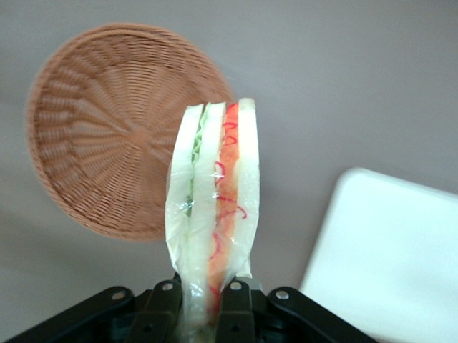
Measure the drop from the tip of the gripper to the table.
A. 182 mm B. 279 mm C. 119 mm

B

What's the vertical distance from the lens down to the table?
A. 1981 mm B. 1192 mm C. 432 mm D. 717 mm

C

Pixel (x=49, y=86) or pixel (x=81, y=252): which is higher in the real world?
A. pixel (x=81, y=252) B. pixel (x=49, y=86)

B

